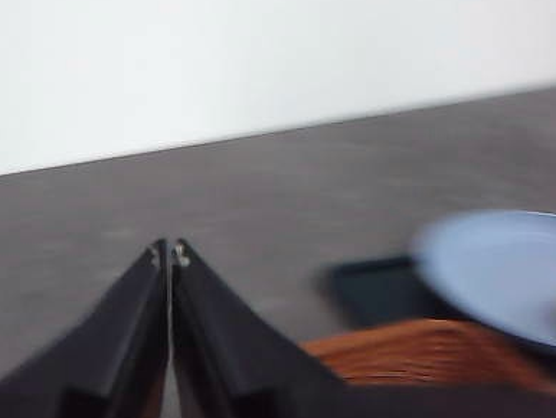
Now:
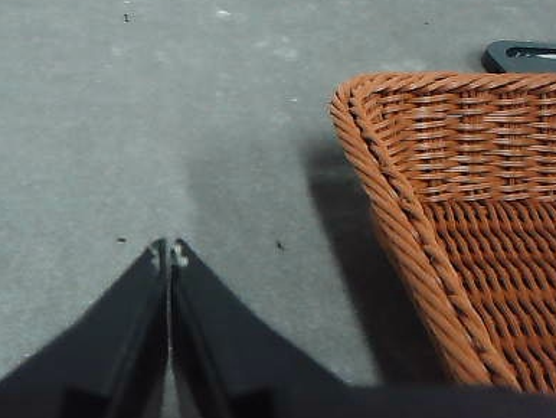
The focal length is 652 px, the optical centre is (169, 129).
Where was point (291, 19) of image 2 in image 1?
hidden
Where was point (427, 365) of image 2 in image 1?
out of view
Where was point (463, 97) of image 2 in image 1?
hidden
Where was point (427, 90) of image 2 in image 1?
hidden
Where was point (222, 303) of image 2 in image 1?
on the gripper
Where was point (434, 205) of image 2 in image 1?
out of view
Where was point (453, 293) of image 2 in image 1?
out of view
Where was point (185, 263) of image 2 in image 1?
on the gripper
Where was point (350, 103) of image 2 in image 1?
hidden
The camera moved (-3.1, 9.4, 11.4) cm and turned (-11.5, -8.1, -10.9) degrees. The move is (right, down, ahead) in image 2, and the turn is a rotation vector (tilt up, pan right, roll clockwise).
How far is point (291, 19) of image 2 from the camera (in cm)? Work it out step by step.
In image 1: hidden, so can't triangulate
Depth by eye ≈ 51.5 cm
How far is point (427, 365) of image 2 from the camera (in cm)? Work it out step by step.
In image 1: out of view, so can't triangulate
Depth by eye ≈ 25.3 cm
